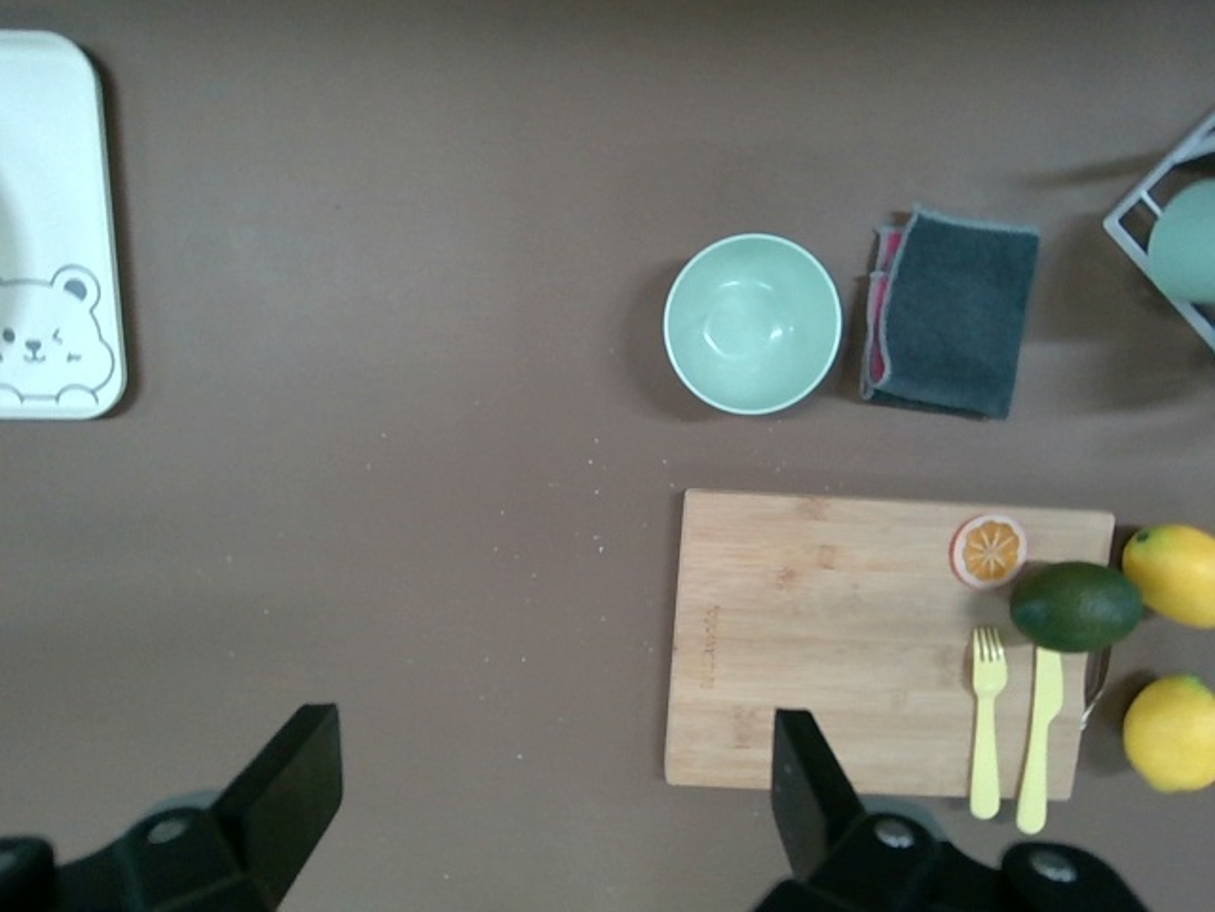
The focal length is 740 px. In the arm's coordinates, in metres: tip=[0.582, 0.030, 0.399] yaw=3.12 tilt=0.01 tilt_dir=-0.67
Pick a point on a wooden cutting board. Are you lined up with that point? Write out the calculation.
Wooden cutting board: pixel (824, 607)
Going straight down, the gripper lands at: (596, 479)
Offset right in the image ≈ 0.173 m
Offset up in the image ≈ -0.099 m
Image right, in the arm's axes = (cos(yaw), sin(yaw)) = (cos(3.12), sin(3.12)) = (-1.000, 0.022)
Image up, in the arm's axes = (-sin(yaw), cos(yaw)) = (-0.022, -1.000)
Move = offset right × image right + offset up × image up = 0.173 × (-1.000, 0.022) + (-0.099) × (-0.022, -1.000) = (-0.171, 0.103) m
Goal = tip + move = (0.582, 0.030) + (-0.171, 0.103) = (0.411, 0.133) m
Length of the move = √((-0.171)² + 0.103²) = 0.200 m
Lined up (within 0.02 m)? 0.200 ≥ 0.02, so no
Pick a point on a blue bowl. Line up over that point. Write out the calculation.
Blue bowl: pixel (752, 322)
Going straight down, the gripper lands at: (596, 479)
Offset right in the image ≈ 0.115 m
Offset up in the image ≈ 0.115 m
Image right, in the arm's axes = (cos(yaw), sin(yaw)) = (cos(3.12), sin(3.12)) = (-1.000, 0.022)
Image up, in the arm's axes = (-sin(yaw), cos(yaw)) = (-0.022, -1.000)
Move = offset right × image right + offset up × image up = 0.115 × (-1.000, 0.022) + 0.115 × (-0.022, -1.000) = (-0.118, -0.112) m
Goal = tip + move = (0.582, 0.030) + (-0.118, -0.112) = (0.464, -0.082) m
Length of the move = √((-0.118)² + (-0.112)²) = 0.163 m
Lined up before the move (within 0.02 m)? 0.163 ≥ 0.02, so no
